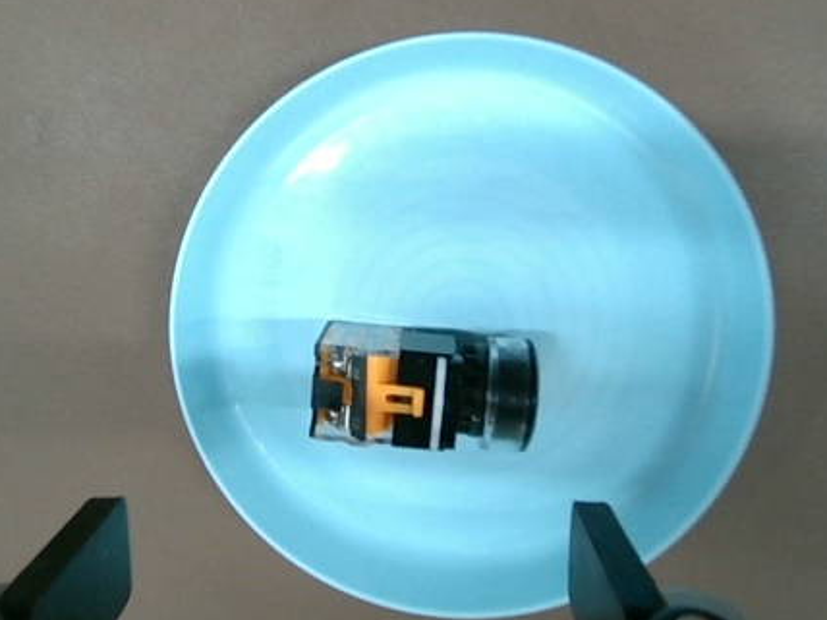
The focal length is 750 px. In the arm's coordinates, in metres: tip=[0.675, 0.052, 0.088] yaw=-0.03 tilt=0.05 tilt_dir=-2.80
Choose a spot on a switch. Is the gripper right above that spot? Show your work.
Switch: at (420, 391)
Going straight down, the gripper lands at: (370, 453)
Offset right in the image ≈ 0.015 m
Offset up in the image ≈ 0.018 m
Image right, in the arm's axes = (cos(yaw), sin(yaw)) = (cos(-0.03), sin(-0.03)) = (1.000, -0.030)
Image up, in the arm's axes = (-sin(yaw), cos(yaw)) = (0.030, 1.000)
Move = offset right * image right + offset up * image up = 0.015 * (1.000, -0.030) + 0.018 * (0.030, 1.000) = (0.016, 0.018) m
Target = tip + move = (0.675, 0.052) + (0.016, 0.018) = (0.691, 0.070) m
Length of the move = sqrt(0.016^2 + 0.018^2) = 0.024 m
Lined up (within 0.02 m)? 0.024 >= 0.02, so no
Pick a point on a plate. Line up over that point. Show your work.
Plate: at (623, 174)
Going straight down, the gripper lands at: (370, 453)
Offset right in the image ≈ 0.079 m
Offset up in the image ≈ 0.079 m
Image right, in the arm's axes = (cos(yaw), sin(yaw)) = (cos(-0.03), sin(-0.03)) = (1.000, -0.030)
Image up, in the arm's axes = (-sin(yaw), cos(yaw)) = (0.030, 1.000)
Move = offset right * image right + offset up * image up = 0.079 * (1.000, -0.030) + 0.079 * (0.030, 1.000) = (0.081, 0.077) m
Target = tip + move = (0.675, 0.052) + (0.081, 0.077) = (0.756, 0.129) m
Length of the move = sqrt(0.081^2 + 0.077^2) = 0.112 m
Lined up to begin with (within 0.02 m)? 0.112 >= 0.02, so no
